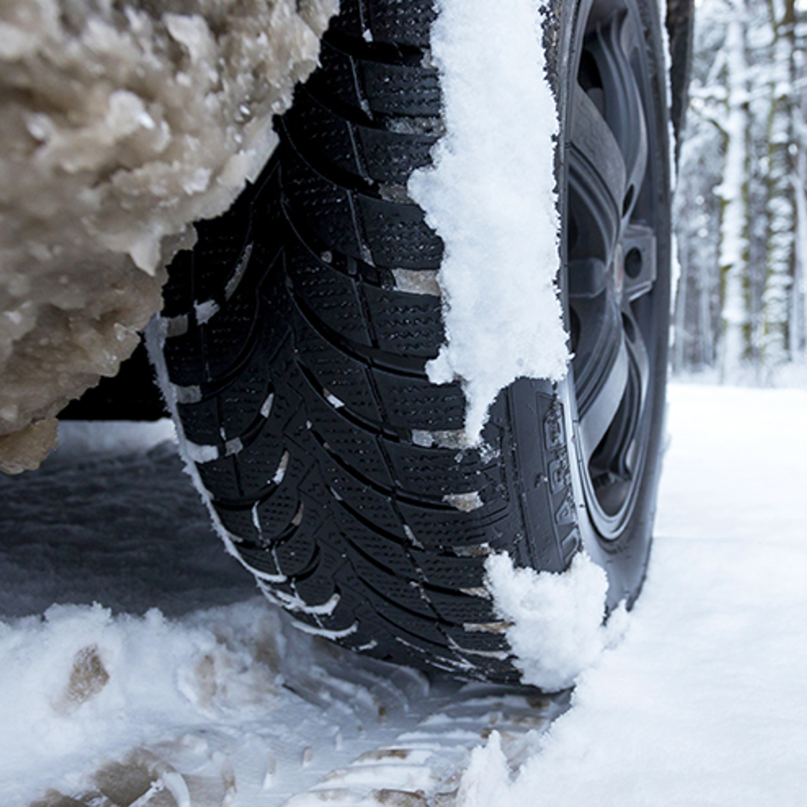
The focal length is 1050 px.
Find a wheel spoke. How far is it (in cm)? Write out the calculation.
Location: (622, 99)
Edges: (609, 17), (628, 214)
Size in pixels = √((628 - 609)² + (214 - 17)²) = 198 px
Physical size ≈ 15.2 cm
Distance = focal length · physical size / size in pixels = 1050 · 15.2 / 198 = 80.6 cm
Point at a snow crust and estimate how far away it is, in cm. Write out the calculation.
Location: (553, 617)
Edges: (503, 553), (590, 664)
Size in pixels = √((590 - 503)² + (664 - 553)²) = 141 px
Physical size ≈ 8.8 cm
Distance = focal length · physical size / size in pixels = 1050 · 8.8 / 141 = 65.5 cm
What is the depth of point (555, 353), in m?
0.609
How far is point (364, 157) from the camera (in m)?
0.564
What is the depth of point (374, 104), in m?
0.560
